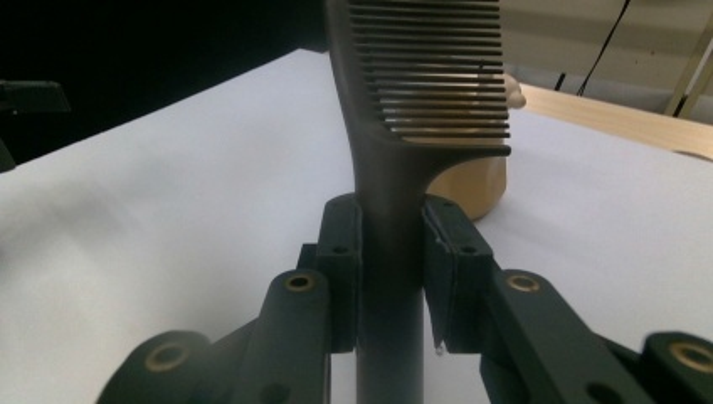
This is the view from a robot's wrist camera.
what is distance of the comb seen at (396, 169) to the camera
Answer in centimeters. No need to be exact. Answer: Close to 9 cm.
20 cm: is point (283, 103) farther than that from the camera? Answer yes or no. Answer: yes
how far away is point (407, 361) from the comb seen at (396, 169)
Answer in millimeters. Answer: It comes to 47 mm.
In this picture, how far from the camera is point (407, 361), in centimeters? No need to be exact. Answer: 9 cm, roughly.
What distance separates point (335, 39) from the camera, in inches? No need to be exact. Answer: Roughly 4 in.
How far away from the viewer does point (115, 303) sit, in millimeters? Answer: Estimated at 262 mm.
